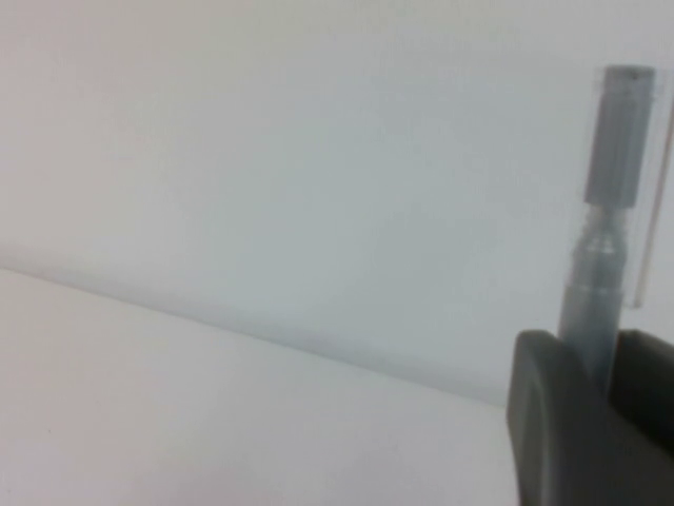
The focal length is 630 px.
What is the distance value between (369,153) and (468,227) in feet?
0.279

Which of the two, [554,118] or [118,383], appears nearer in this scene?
[554,118]

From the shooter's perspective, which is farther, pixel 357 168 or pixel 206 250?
pixel 206 250

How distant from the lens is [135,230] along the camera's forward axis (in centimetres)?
54.4

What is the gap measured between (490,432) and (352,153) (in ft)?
0.723

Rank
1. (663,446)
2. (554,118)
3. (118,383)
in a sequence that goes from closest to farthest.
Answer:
(663,446)
(554,118)
(118,383)

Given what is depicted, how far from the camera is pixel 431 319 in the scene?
0.477 metres

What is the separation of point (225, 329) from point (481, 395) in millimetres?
223

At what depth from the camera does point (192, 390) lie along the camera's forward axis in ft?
1.575

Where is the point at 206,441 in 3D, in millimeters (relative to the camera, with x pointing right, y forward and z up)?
(-81, 428, -121)

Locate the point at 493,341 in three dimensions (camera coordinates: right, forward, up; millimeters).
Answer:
(121, 467, -59)

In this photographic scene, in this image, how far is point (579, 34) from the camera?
1.206 feet

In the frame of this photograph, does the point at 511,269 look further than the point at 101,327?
No

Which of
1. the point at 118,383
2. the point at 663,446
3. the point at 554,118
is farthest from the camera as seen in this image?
the point at 118,383

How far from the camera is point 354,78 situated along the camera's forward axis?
0.423 m

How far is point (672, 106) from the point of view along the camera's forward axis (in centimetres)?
36.7

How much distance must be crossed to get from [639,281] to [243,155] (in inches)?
11.29

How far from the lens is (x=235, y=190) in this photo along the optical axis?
1.615 ft

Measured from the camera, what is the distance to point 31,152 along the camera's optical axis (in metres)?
0.550

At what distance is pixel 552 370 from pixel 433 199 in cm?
35.0

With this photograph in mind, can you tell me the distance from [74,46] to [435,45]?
0.917 feet

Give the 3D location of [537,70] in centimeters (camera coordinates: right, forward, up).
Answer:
(12.5, 38.3, 11.4)

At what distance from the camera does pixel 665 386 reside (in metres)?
0.097
